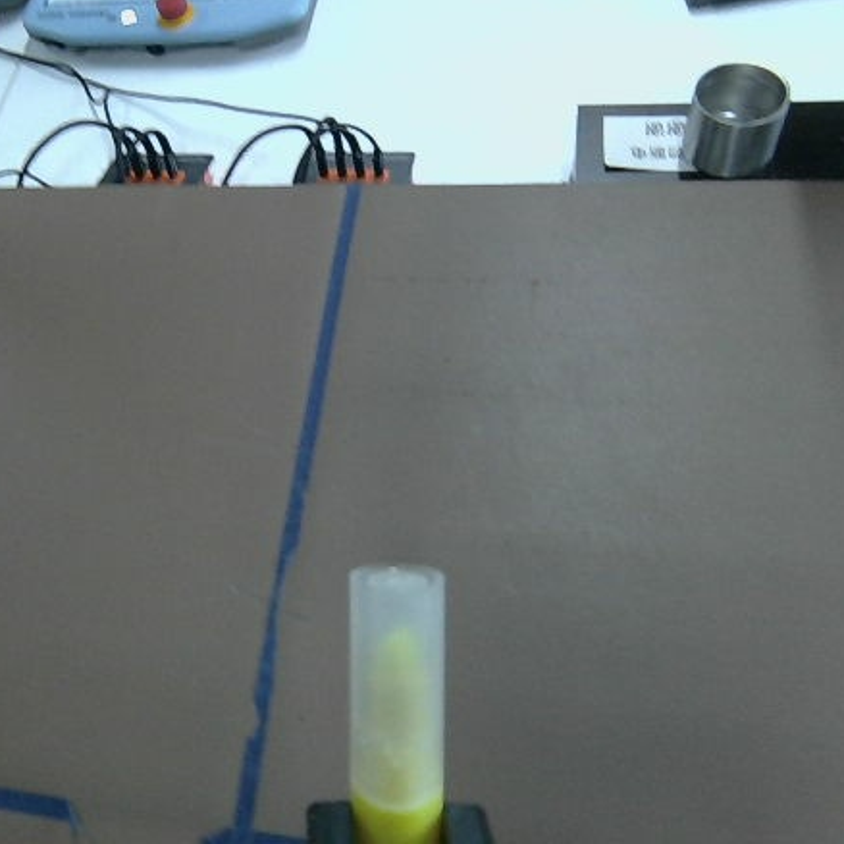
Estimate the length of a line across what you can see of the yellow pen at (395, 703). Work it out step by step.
Physical size ≈ 1.4 cm
Edge pixels: (351, 703), (442, 705)
Size in pixels = √((442 - 351)² + (705 - 703)²) = 91 px
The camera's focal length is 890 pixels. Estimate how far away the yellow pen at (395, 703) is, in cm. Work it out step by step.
Depth = focal length × physical size / size in pixels = 890 × 1.4 / 91 = 13.7 cm
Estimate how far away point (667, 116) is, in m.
0.626
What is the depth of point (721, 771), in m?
0.398
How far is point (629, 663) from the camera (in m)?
0.427
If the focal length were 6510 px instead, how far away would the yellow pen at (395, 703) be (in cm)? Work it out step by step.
Depth = focal length × physical size / size in pixels = 6510 × 1.4 / 91 = 100.2 cm
